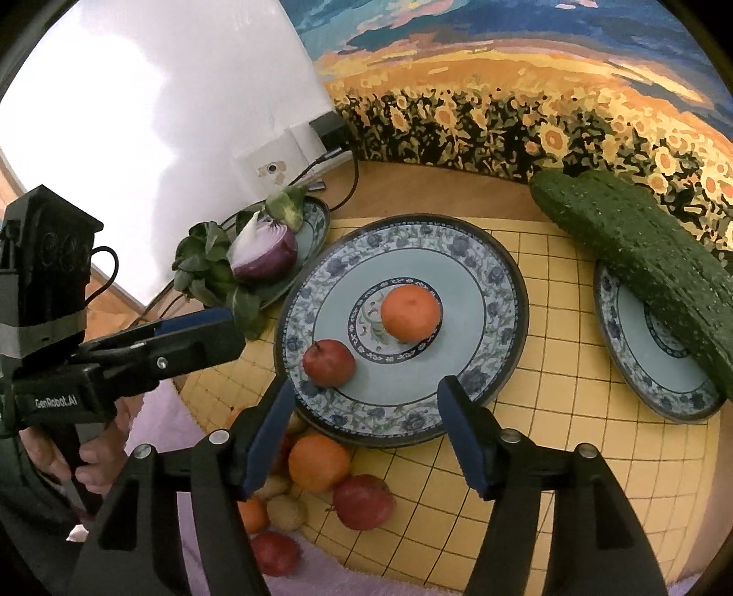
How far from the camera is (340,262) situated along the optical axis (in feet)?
0.77

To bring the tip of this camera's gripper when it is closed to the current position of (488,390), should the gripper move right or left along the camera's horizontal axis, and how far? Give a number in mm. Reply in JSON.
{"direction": "right", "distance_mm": 61}

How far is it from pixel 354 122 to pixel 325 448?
0.36 meters

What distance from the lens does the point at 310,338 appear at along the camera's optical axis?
20.6cm

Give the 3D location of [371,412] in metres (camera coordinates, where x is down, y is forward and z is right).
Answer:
(0.061, 0.156, 0.002)

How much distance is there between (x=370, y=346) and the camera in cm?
18.6

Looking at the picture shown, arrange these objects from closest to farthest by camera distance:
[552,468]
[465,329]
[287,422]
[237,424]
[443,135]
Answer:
[552,468] → [237,424] → [287,422] → [465,329] → [443,135]

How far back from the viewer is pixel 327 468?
127 mm

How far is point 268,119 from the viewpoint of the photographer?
30.6 centimetres

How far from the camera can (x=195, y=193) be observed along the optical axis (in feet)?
1.12

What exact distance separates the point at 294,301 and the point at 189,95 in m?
0.33

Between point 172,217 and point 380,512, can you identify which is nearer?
point 380,512

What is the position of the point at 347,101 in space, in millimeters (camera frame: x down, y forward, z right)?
(-258, 285, -24)

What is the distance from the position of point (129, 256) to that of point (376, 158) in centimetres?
43.8

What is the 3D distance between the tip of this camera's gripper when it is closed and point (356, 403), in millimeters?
43

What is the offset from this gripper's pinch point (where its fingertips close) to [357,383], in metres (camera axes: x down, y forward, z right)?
(0.012, 0.044, -0.007)

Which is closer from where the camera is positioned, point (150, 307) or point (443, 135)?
point (443, 135)

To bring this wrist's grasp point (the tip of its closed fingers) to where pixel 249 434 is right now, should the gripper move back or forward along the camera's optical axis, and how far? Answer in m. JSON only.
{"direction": "back", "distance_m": 0.054}

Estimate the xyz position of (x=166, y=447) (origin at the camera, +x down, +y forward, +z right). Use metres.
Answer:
(0.139, 0.201, -0.199)

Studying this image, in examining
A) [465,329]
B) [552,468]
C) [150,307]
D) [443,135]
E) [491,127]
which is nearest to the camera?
[552,468]

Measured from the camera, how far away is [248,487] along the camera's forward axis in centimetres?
6.1

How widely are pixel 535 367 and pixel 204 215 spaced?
458 millimetres

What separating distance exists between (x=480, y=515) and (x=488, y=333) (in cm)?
10.6

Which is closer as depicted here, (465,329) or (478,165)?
(465,329)

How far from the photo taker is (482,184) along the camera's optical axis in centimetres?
24.9

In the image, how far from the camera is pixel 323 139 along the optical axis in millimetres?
288

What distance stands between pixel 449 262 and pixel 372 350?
0.277ft
